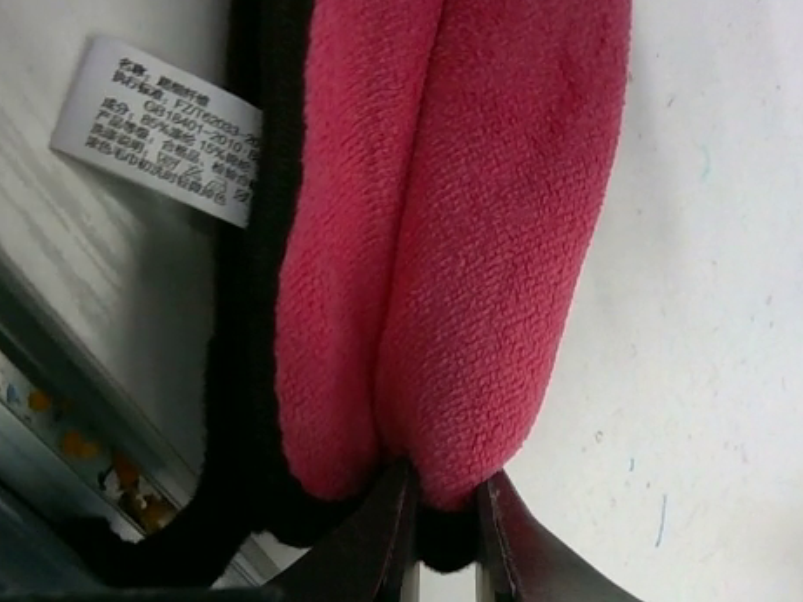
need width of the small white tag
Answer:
2.2 centimeters
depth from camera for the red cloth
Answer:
13.0 centimeters
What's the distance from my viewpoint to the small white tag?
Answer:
11.9 centimeters
